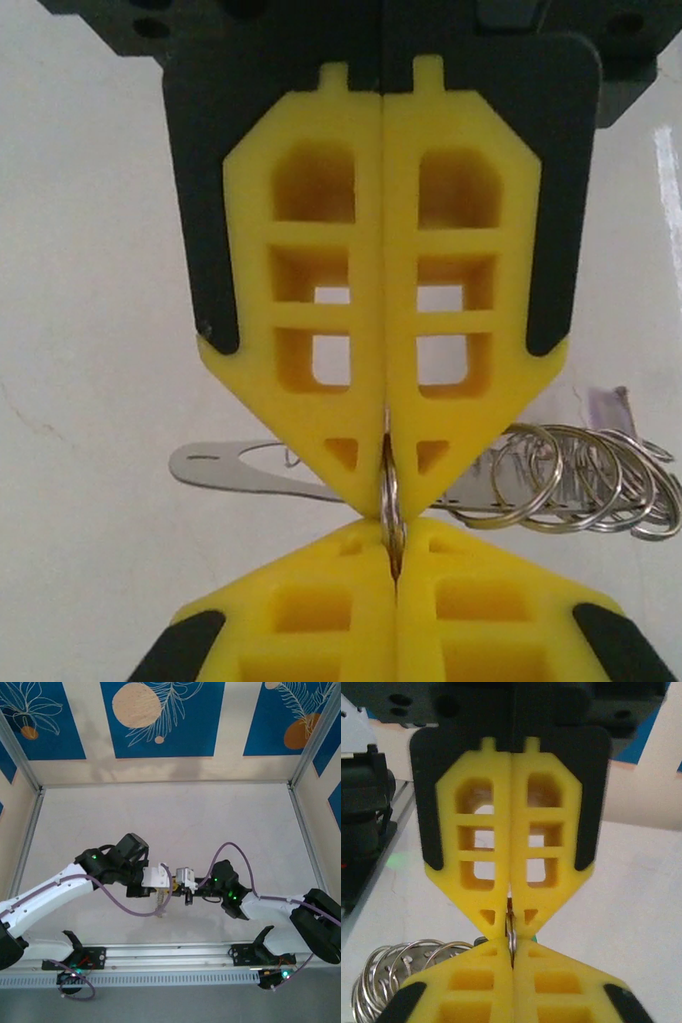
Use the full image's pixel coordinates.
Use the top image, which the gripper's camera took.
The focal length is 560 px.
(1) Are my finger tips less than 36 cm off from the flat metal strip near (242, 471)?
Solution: Yep.
